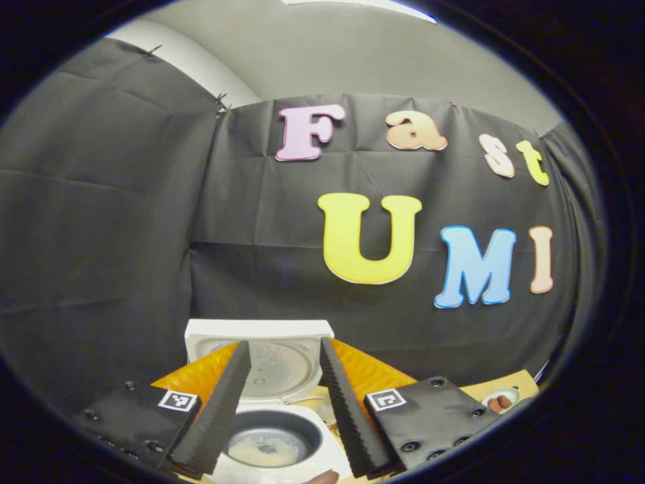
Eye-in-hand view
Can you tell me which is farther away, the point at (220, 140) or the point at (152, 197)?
the point at (220, 140)
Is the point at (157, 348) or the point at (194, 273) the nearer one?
the point at (157, 348)
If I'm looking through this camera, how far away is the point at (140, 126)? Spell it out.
twenty inches
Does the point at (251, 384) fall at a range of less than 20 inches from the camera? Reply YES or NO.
YES
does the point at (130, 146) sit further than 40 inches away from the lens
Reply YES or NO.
NO
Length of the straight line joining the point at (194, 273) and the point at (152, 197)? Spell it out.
seventeen inches
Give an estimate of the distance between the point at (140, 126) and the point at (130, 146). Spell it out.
five inches
